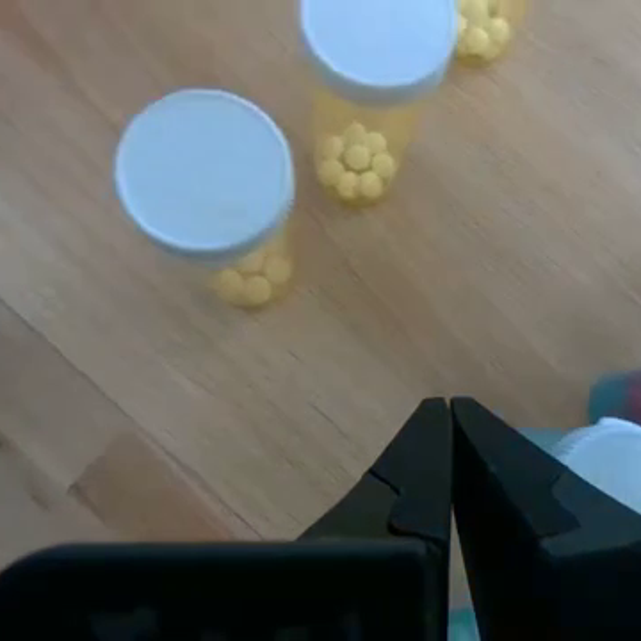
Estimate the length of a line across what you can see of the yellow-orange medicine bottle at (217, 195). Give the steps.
Actual size ≈ 2.5 cm
Opposite edges: (171, 248), (277, 128)
Size in the image = sqrt((277 - 171)^2 + (248 - 128)^2) = 160 px
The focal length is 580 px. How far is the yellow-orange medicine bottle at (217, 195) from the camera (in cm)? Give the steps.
Depth = focal length * actual size / size in the image = 580 * 2.5 / 160 = 9.1 cm
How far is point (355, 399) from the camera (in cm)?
14.6
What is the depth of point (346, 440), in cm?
14.4
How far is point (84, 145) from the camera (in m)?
0.15
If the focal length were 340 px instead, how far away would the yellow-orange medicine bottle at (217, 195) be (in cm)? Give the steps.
Depth = focal length * actual size / size in the image = 340 * 2.5 / 160 = 5.3 cm
